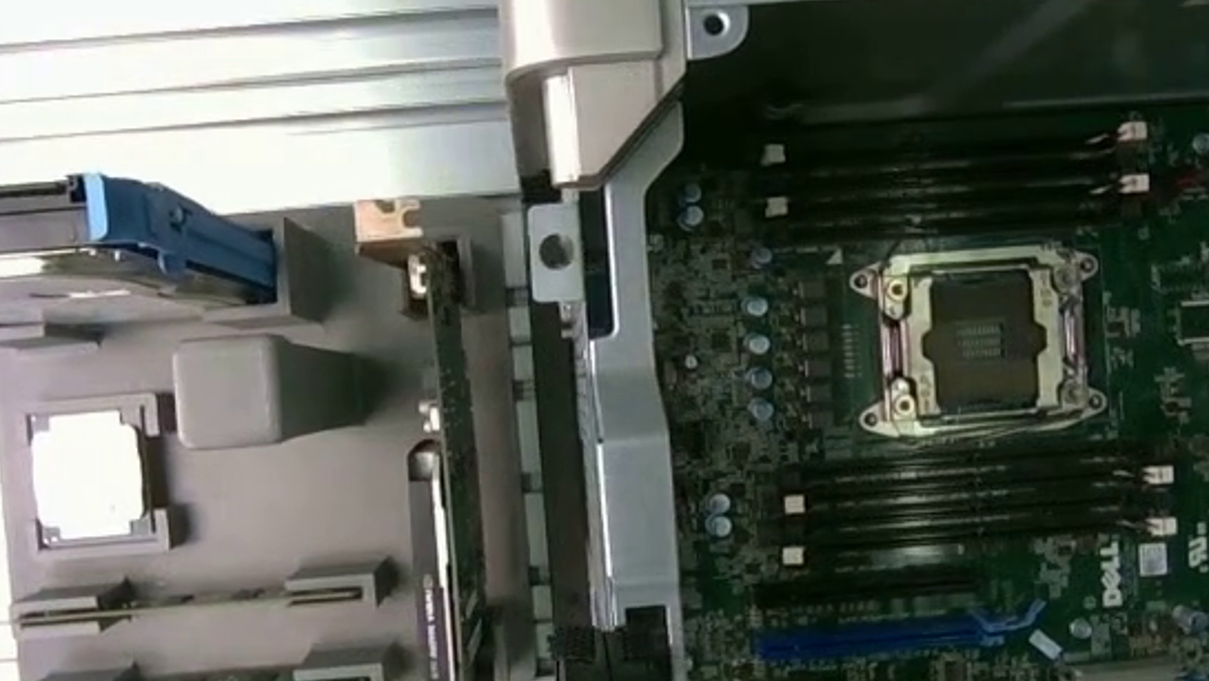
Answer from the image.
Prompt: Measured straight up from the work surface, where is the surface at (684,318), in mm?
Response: Approx. 17 millimetres.

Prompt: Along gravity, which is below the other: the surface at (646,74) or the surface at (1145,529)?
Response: The surface at (1145,529).

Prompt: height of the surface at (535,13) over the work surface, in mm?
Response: Approx. 166 millimetres.

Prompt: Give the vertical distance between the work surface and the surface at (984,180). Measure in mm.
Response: Approx. 20 millimetres.

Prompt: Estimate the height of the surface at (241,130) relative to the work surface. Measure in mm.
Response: Approx. 0 millimetres.

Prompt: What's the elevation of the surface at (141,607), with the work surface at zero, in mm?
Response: Approx. 20 millimetres.

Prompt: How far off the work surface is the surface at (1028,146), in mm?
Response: Approx. 20 millimetres.

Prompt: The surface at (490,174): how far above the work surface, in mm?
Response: Approx. 0 millimetres.

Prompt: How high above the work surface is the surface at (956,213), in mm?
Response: Approx. 19 millimetres.

